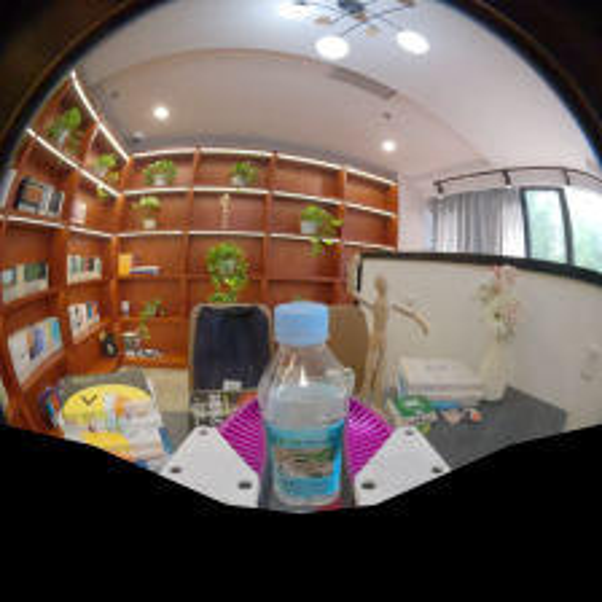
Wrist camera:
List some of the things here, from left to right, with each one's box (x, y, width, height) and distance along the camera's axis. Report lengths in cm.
- green potted plant: [132, 196, 29, 32]; 176.0 cm
- green potted plant: [137, 298, 27, 43]; 202.1 cm
- green potted plant: [142, 159, 35, 26]; 171.4 cm
- dark office chair: [188, 304, 86, 86]; 92.7 cm
- book: [191, 390, 67, 37]; 40.3 cm
- green potted plant: [204, 242, 46, 62]; 211.1 cm
- green potted plant: [228, 161, 30, 27]; 201.0 cm
- green potted plant: [301, 204, 40, 51]; 232.7 cm
- wooden mannequin figure: [347, 255, 83, 156]; 43.7 cm
- book: [384, 395, 54, 32]; 38.2 cm
- book: [398, 357, 86, 35]; 51.7 cm

